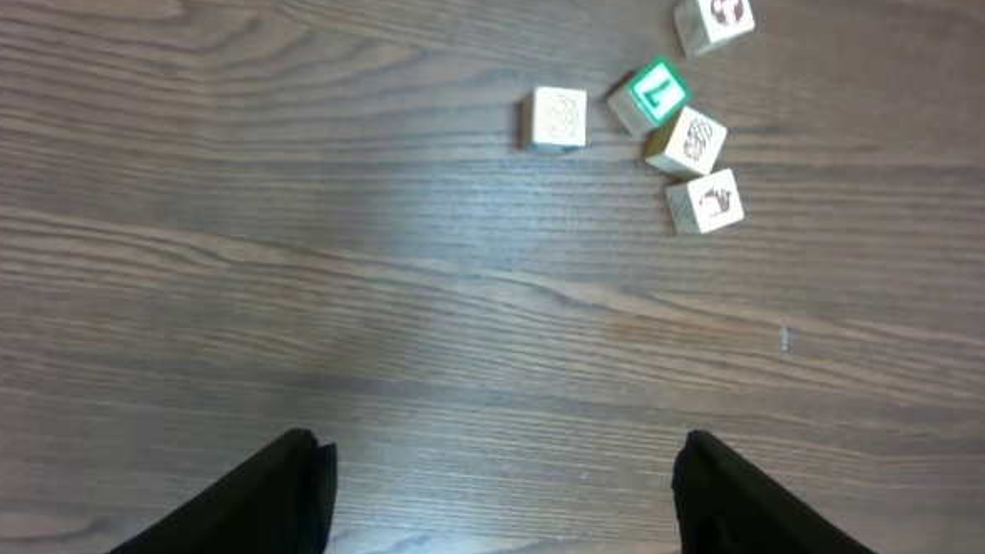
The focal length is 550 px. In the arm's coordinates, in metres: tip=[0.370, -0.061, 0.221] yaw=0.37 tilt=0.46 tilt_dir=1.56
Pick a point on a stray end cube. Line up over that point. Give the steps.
Stray end cube: pixel (706, 203)
Going straight down, the gripper lands at: (413, 314)
Error right in the image ≈ 0.166 m
Error up in the image ≈ 0.068 m
Image right, in the arm's axes = (cos(yaw), sin(yaw)) = (cos(0.37), sin(0.37)) = (0.932, 0.362)
Image up, in the arm's axes = (-sin(yaw), cos(yaw)) = (-0.362, 0.932)
Move = error right * image right + error up * image up = 0.166 * (0.932, 0.362) + 0.068 * (-0.362, 0.932) = (0.130, 0.123) m
Goal = tip + move = (0.370, -0.061) + (0.130, 0.123) = (0.500, 0.062) m
Distance to move = sqrt(0.130^2 + 0.123^2) = 0.179 m
Lined up already (within 0.02 m)? 0.179 >= 0.02, so no
